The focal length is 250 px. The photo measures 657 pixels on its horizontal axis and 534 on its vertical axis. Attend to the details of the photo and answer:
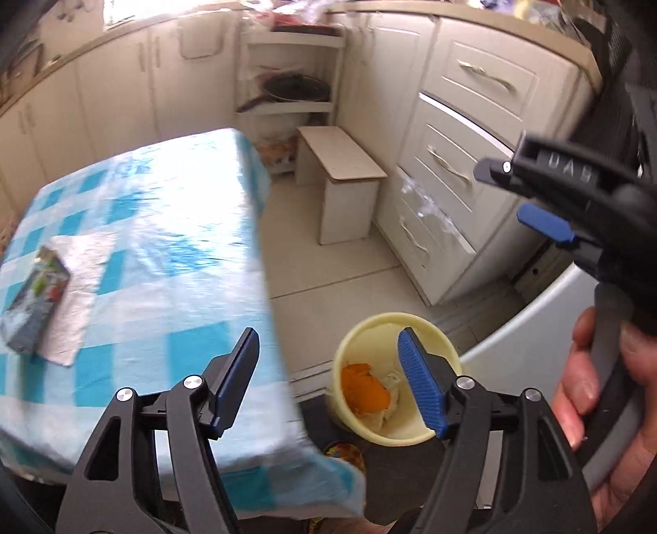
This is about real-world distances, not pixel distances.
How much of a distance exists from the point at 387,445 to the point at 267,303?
252 millimetres

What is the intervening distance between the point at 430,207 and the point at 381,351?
0.341m

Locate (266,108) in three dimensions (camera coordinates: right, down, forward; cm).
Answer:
(-21.1, -54.5, 73.3)

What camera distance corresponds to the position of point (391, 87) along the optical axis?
54.7cm

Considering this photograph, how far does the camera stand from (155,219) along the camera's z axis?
23.8 cm

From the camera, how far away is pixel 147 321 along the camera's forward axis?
165mm

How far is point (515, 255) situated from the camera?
2.063 feet

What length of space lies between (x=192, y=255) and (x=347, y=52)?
2.925 feet

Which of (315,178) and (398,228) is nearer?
(398,228)

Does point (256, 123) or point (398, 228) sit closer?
point (398, 228)

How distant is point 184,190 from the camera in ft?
0.891

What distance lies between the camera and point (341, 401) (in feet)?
0.971

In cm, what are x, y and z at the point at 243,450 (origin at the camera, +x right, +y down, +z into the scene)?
(-5.2, 11.3, 11.8)

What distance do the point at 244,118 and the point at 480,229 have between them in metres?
0.852

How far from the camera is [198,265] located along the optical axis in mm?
206

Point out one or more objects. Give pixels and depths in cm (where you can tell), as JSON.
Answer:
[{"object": "yellow bin", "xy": [427, 325], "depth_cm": 38.7}, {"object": "wrapper", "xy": [35, 294]}, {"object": "bench", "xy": [343, 155], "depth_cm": 70.9}]

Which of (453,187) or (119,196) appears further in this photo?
(453,187)

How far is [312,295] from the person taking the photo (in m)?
0.692
